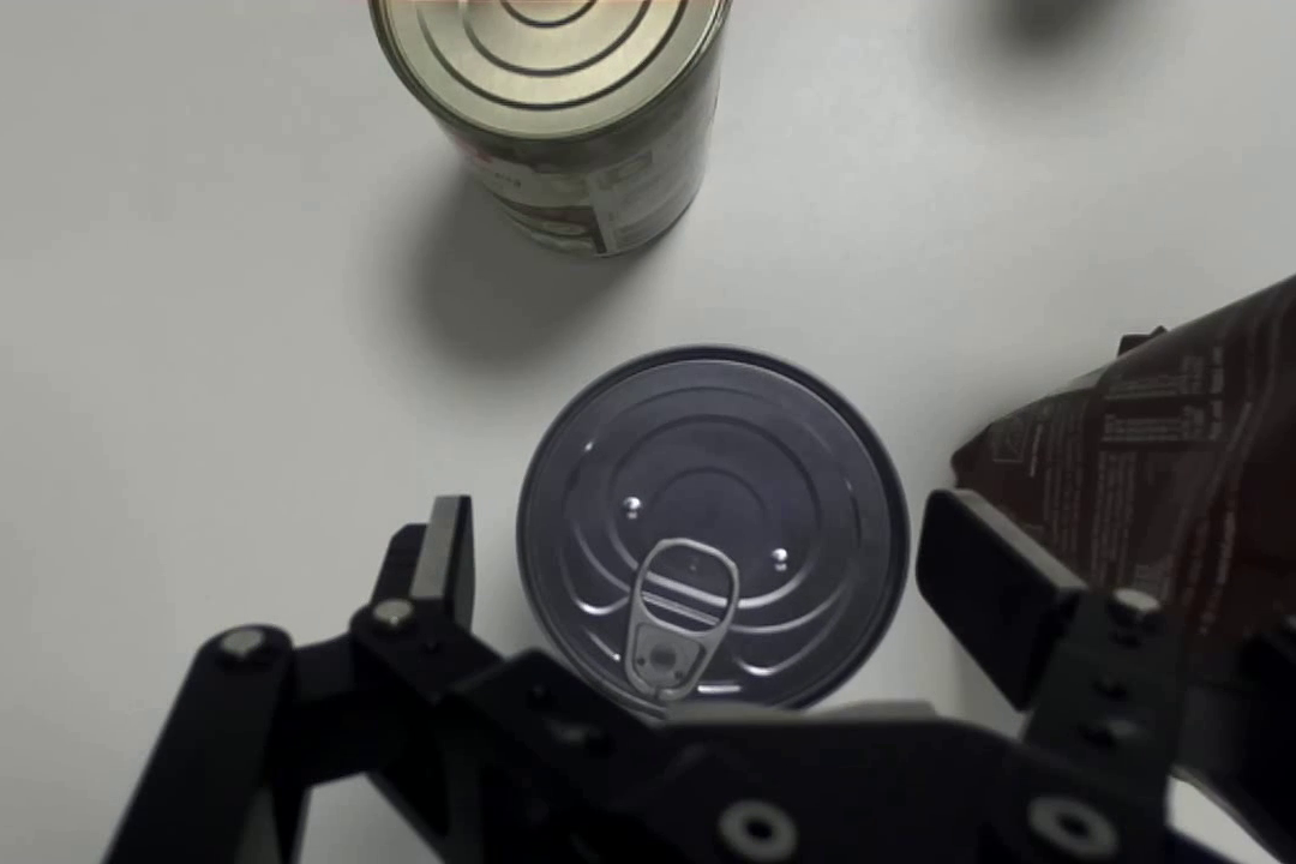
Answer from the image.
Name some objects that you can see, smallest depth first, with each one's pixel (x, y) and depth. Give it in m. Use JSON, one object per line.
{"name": "tin can", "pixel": [700, 525], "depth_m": 0.161}
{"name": "tin can", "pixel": [588, 123], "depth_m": 0.163}

